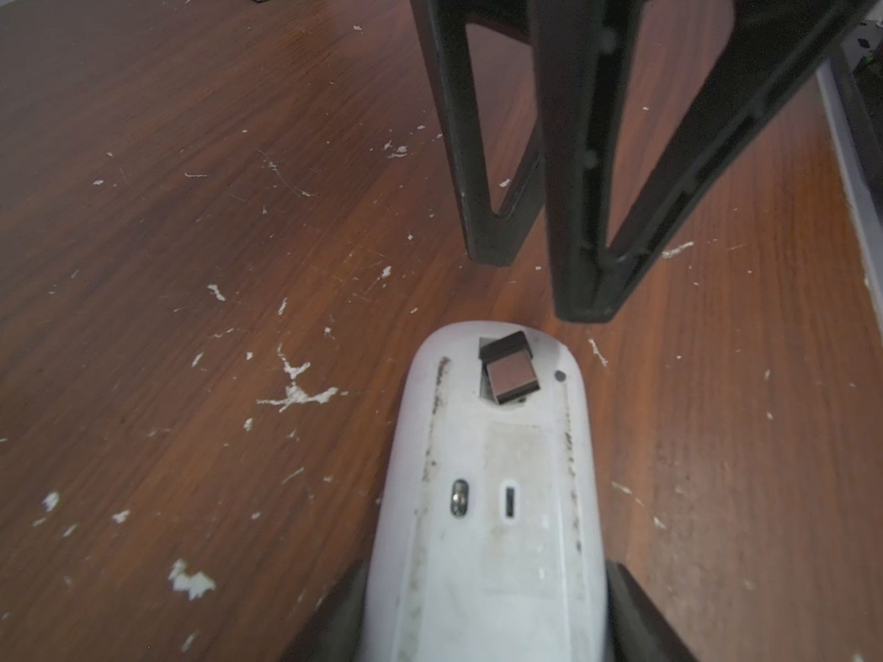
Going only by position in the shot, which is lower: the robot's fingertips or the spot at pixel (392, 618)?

The spot at pixel (392, 618).

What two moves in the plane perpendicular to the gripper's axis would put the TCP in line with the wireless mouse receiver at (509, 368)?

Right: 0.7 cm; up: 3.4 cm.

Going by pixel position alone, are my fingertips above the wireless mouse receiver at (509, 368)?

No.

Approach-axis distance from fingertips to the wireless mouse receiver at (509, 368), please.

3.5 cm.

